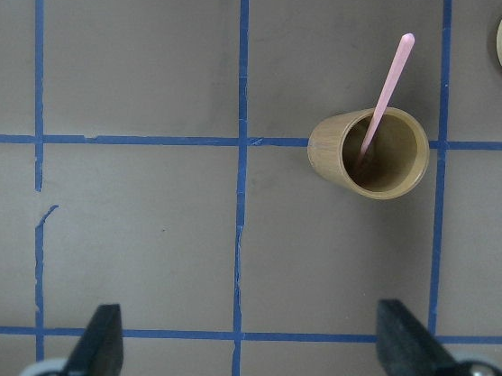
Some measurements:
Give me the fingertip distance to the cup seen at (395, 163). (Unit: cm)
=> 32.0 cm
